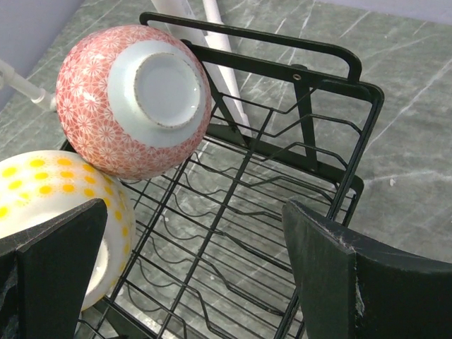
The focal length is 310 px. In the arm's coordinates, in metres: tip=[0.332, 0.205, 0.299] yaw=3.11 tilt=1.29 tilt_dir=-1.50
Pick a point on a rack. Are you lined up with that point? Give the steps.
Rack: at (205, 286)
Where the gripper would land if it went straight down: (273, 264)
Offset right in the picture ≈ -0.094 m
Offset up in the picture ≈ -0.026 m
Picture right, in the arm's axes = (cos(yaw), sin(yaw)) = (cos(3.11), sin(3.11)) = (-1.000, 0.032)
Picture up, in the arm's axes = (-sin(yaw), cos(yaw)) = (-0.032, -1.000)
Move = offset right × picture right + offset up × picture up = -0.094 × (-1.000, 0.032) + (-0.026) × (-0.032, -1.000) = (0.095, 0.023) m
Target = tip + move = (0.332, 0.205) + (0.095, 0.023) = (0.427, 0.228) m
Length of the move = √(0.095² + 0.023²) = 0.098 m
Lined up (within 0.02 m)? 0.098 ≥ 0.02, so no
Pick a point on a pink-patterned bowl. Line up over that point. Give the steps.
Pink-patterned bowl: at (134, 99)
Where the gripper would land if it went straight down: (273, 264)
Offset right in the picture ≈ -0.036 m
Offset up in the picture ≈ 0.067 m
Picture right, in the arm's axes = (cos(yaw), sin(yaw)) = (cos(3.11), sin(3.11)) = (-1.000, 0.032)
Picture up, in the arm's axes = (-sin(yaw), cos(yaw)) = (-0.032, -1.000)
Move = offset right × picture right + offset up × picture up = -0.036 × (-1.000, 0.032) + 0.067 × (-0.032, -1.000) = (0.034, -0.068) m
Target = tip + move = (0.332, 0.205) + (0.034, -0.068) = (0.366, 0.137) m
Length of the move = √(0.034² + (-0.068)²) = 0.076 m
Lined up already (within 0.02 m)? 0.076 ≥ 0.02, so no
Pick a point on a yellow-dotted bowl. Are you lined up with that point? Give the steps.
Yellow-dotted bowl: at (38, 183)
Where the gripper would land if it went straight down: (273, 264)
Offset right in the picture ≈ -0.097 m
Offset up in the picture ≈ 0.021 m
Picture right, in the arm's axes = (cos(yaw), sin(yaw)) = (cos(3.11), sin(3.11)) = (-1.000, 0.032)
Picture up, in the arm's axes = (-sin(yaw), cos(yaw)) = (-0.032, -1.000)
Move = offset right × picture right + offset up × picture up = -0.097 × (-1.000, 0.032) + 0.021 × (-0.032, -1.000) = (0.096, -0.024) m
Target = tip + move = (0.332, 0.205) + (0.096, -0.024) = (0.428, 0.181) m
Length of the move = √(0.096² + (-0.024)²) = 0.099 m
Lined up (within 0.02 m)? 0.099 ≥ 0.02, so no
